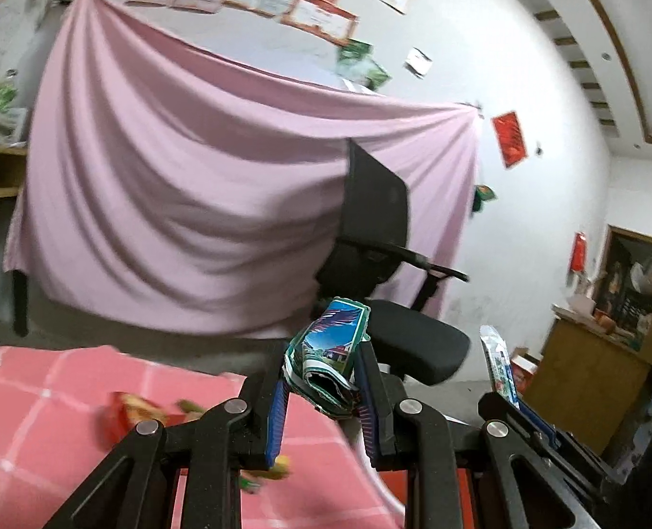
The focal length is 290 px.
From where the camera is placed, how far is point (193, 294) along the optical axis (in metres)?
0.905

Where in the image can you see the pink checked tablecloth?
[32,432]

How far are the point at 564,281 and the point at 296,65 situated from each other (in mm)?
2881

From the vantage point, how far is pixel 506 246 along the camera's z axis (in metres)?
1.598

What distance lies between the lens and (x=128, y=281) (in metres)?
0.797

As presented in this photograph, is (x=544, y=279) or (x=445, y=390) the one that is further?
(x=544, y=279)

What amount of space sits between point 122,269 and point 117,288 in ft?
0.208

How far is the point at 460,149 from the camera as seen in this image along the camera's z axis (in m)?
1.222

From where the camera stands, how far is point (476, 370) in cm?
182.3

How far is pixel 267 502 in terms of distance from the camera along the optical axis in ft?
0.564

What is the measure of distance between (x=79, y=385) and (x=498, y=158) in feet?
6.199

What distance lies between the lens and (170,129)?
0.777 m

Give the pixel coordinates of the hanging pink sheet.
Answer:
[185, 222]

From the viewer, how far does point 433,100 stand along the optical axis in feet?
3.827

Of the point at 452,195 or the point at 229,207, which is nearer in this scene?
the point at 229,207

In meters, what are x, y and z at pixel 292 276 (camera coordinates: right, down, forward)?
(-0.120, 0.042, 1.049)

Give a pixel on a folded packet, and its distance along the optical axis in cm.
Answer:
(328, 360), 11.5 cm

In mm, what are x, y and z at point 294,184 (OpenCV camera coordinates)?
(-107, -278, 986)

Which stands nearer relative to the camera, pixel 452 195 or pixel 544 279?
pixel 452 195

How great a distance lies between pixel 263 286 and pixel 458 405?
1301 millimetres
